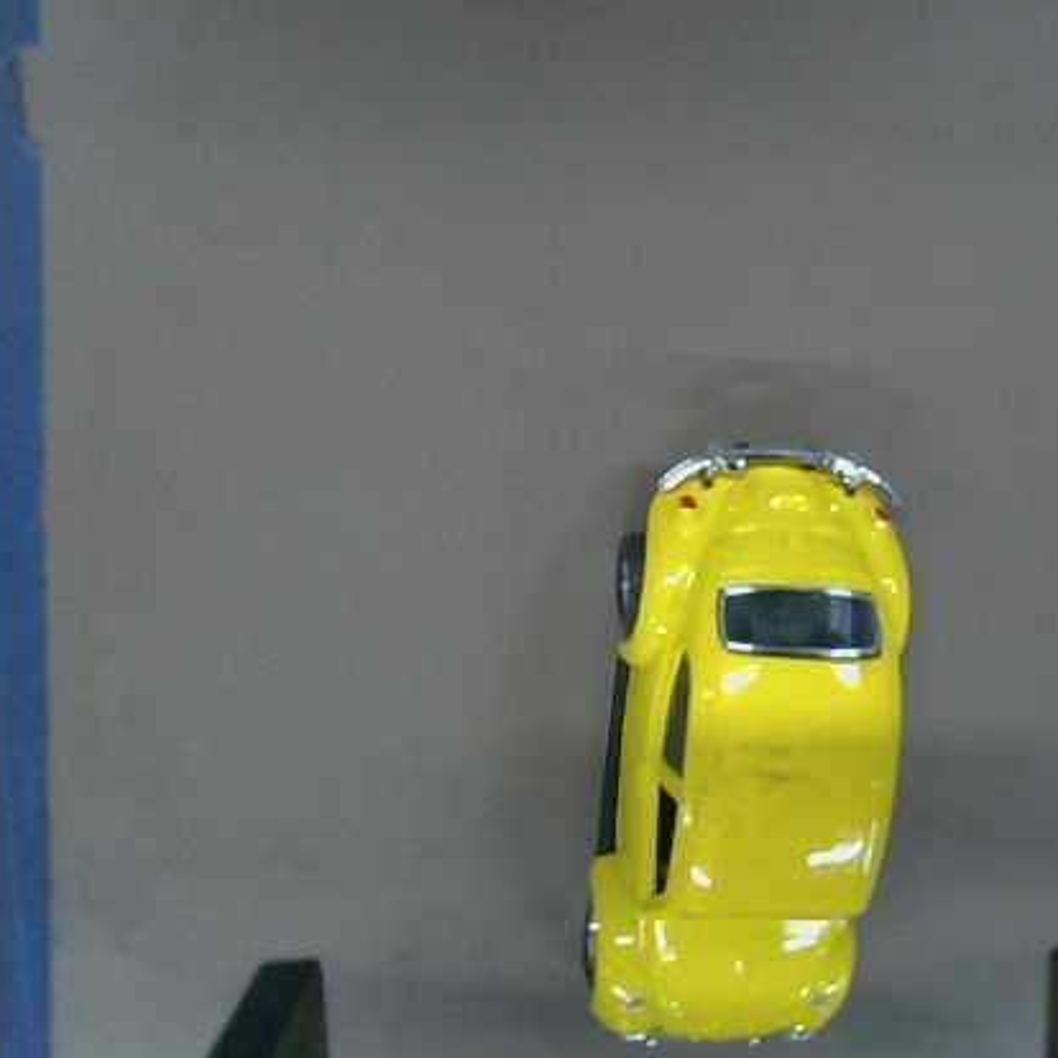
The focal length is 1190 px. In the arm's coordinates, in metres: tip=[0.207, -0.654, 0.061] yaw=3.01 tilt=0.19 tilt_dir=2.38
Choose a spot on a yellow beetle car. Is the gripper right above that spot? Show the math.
Yellow beetle car: at (765, 583)
Where the gripper would land: (618, 829)
Offset right in the picture ≈ 0.022 m
Offset up in the picture ≈ 0.045 m
Picture right, in the arm's axes = (cos(yaw), sin(yaw)) = (cos(3.01), sin(3.01)) = (-0.991, 0.131)
Picture up, in the arm's axes = (-sin(yaw), cos(yaw)) = (-0.131, -0.991)
Move = offset right × picture right + offset up × picture up = 0.022 × (-0.991, 0.131) + 0.045 × (-0.131, -0.991) = (-0.028, -0.042) m
Target = tip + move = (0.207, -0.654) + (-0.028, -0.042) = (0.179, -0.696) m
Distance to move = √((-0.028)² + (-0.042)²) = 0.050 m
Lined up (within 0.02 m)? 0.050 ≥ 0.02, so no
